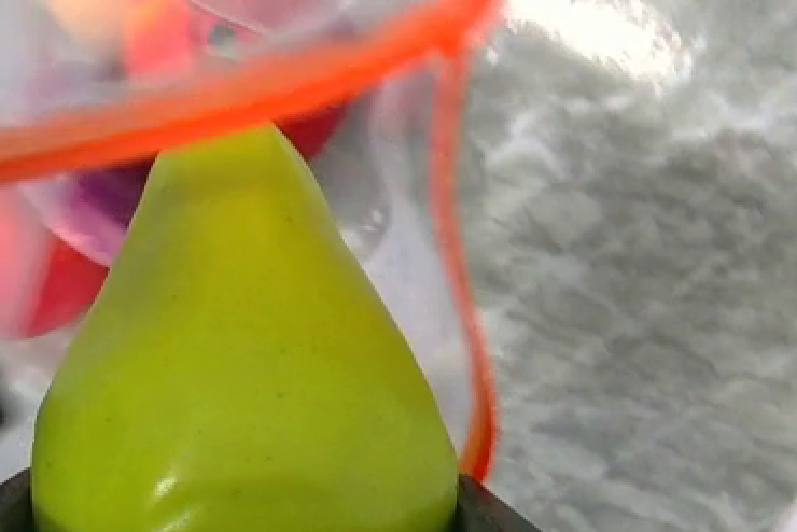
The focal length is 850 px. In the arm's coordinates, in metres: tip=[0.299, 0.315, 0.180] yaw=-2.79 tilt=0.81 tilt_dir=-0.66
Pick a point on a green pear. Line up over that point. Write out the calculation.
Green pear: pixel (242, 414)
Going straight down, the gripper lands at: (244, 490)
Offset right in the picture ~ 0.018 m
Offset up in the picture ~ 0.022 m
Picture right, in the arm's axes = (cos(yaw), sin(yaw)) = (cos(-2.79), sin(-2.79)) = (-0.939, -0.344)
Picture up, in the arm's axes = (-sin(yaw), cos(yaw)) = (0.344, -0.939)
Move = offset right * picture right + offset up * picture up = 0.018 * (-0.939, -0.344) + 0.022 * (0.344, -0.939) = (-0.009, -0.027) m
Goal = tip + move = (0.299, 0.315) + (-0.009, -0.027) = (0.290, 0.288) m
Length of the move = sqrt((-0.009)**2 + (-0.027)**2) = 0.028 m
Lined up already (within 0.02 m)? 0.028 >= 0.02, so no
